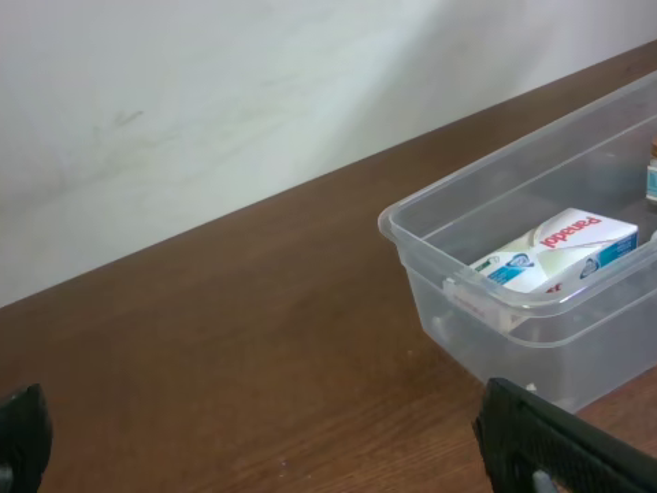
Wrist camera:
Input: How far does the hand need to go straight ahead to be even with the container near column 600, row 333, in inches? A rough figure will do. Just the number.
Output: 4
Input: Check whether the container near column 600, row 333 lies right of the TCP.
Output: Yes
